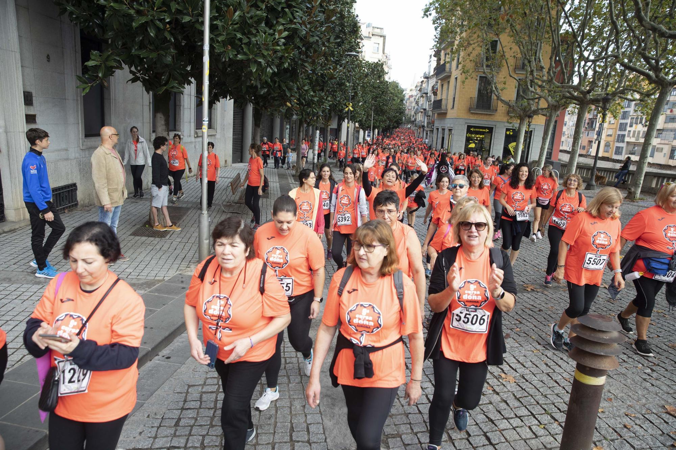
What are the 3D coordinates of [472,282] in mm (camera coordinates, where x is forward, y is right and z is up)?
(3297, 942, -406)

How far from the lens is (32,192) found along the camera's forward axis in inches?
240

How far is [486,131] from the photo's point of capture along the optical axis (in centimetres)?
4350

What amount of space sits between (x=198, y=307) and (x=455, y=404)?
220cm

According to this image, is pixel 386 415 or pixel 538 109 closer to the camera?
pixel 386 415

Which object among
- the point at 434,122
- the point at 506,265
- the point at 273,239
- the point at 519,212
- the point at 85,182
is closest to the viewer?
the point at 506,265

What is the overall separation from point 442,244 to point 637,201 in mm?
18088

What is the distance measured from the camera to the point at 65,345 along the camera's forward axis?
2.27 m

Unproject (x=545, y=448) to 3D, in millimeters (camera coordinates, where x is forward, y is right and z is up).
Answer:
(3658, 1619, -1747)

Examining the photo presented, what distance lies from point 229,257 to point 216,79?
8565mm

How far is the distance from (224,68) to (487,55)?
24.2 metres

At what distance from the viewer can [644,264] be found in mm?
5359

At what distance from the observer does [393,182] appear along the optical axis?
7426 millimetres

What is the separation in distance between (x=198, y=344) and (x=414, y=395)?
1.39m

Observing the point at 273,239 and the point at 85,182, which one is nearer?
the point at 273,239

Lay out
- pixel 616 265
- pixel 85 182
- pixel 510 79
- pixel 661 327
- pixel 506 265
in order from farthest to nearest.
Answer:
pixel 510 79 → pixel 85 182 → pixel 661 327 → pixel 616 265 → pixel 506 265

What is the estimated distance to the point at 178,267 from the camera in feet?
25.1

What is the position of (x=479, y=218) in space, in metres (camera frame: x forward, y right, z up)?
(3.27, 0.98, 0.04)

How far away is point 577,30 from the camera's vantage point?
61.5 feet

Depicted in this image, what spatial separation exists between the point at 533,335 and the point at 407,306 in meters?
3.75

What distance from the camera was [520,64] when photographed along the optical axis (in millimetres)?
41625

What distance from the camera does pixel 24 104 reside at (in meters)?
9.27
